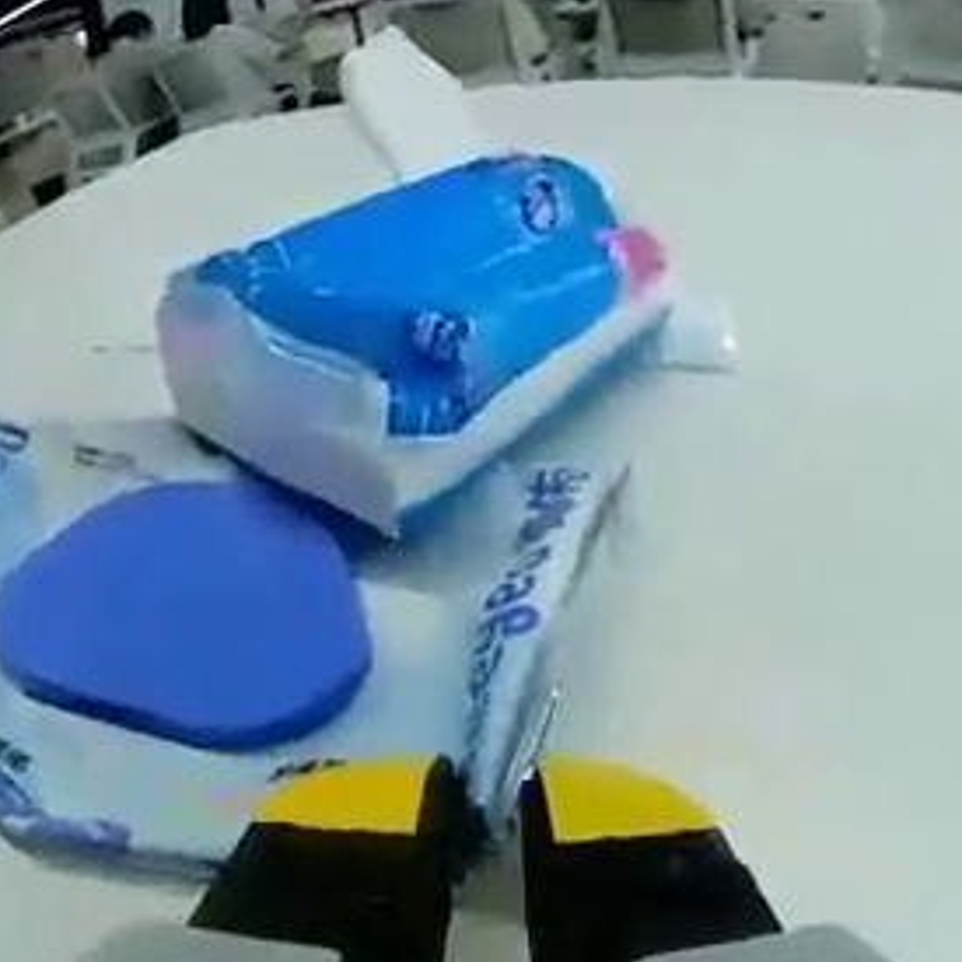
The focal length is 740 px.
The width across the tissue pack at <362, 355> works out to 75mm.
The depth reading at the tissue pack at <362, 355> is 171mm.
